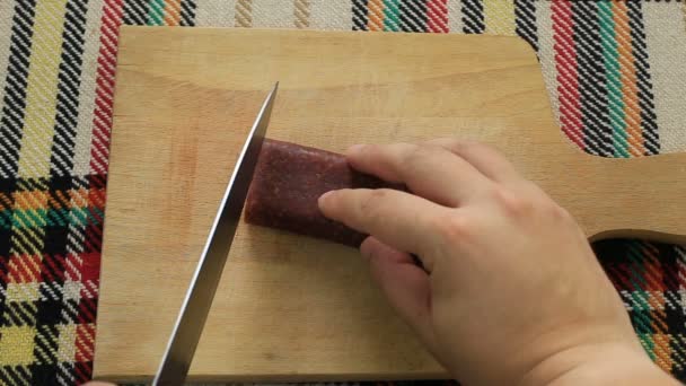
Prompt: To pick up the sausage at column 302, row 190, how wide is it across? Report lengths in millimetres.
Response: 44 mm.

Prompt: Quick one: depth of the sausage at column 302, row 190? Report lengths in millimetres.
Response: 519 mm.

